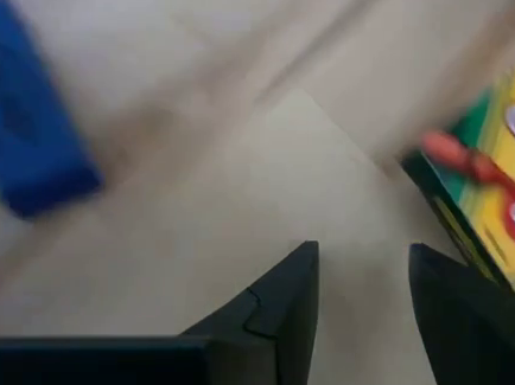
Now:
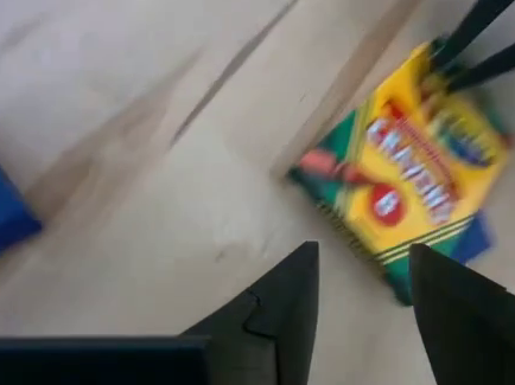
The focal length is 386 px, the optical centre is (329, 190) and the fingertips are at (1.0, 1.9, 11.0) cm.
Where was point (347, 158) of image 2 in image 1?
[479, 145]
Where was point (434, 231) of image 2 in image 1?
out of view
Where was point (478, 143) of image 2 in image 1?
out of view
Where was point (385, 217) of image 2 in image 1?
out of view
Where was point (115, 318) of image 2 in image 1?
[172, 308]
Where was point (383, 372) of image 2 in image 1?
out of view
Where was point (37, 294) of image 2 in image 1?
[86, 265]
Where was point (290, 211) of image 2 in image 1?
[394, 207]
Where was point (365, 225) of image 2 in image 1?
[492, 237]
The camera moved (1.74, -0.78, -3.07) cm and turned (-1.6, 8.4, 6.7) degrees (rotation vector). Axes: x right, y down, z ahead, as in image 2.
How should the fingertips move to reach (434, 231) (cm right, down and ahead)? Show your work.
Same point in image 1: out of view, so can't triangulate
Estimated depth ≈ 17.1 cm
Right of the camera = (x − centre x) × depth ÷ focal length = (434 − 329) × 17.1 ÷ 386 = 4.7 cm
Down from the camera = (y − centre y) × depth ÷ focal length = (231 − 190) × 17.1 ÷ 386 = 1.8 cm
Offset = (right, down, depth) − fingertips = (4.7, 1.8, 17.1) − (1.0, 1.9, 11.0) = (3.7, -0.1, 6.1) cm
If I closed now, would that point be between the fingertips? no
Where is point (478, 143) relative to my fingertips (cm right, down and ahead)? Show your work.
Same point in image 1: out of view, so can't triangulate
Estimated depth ≈ 19.2 cm
Right of the camera = (x − centre x) × depth ÷ focal length = (478 − 329) × 19.2 ÷ 386 = 7.4 cm
Down from the camera = (y − centre y) × depth ÷ focal length = (143 − 190) × 19.2 ÷ 386 = -2.3 cm
Offset = (right, down, depth) − fingertips = (7.4, -2.3, 19.2) − (1.0, 1.9, 11.0) = (6.4, -4.2, 8.2) cm
If I closed now, would that point be between the fingertips? no
